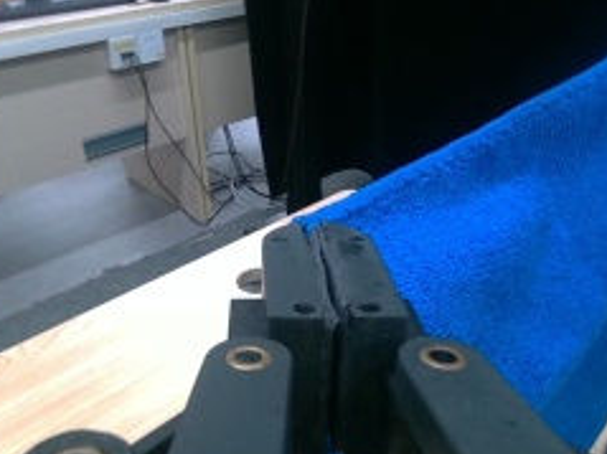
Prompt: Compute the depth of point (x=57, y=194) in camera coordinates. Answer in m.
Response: about 2.12 m

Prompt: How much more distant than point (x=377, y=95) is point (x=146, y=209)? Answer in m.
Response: about 0.35 m

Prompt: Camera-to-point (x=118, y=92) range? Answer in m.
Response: about 1.58 m

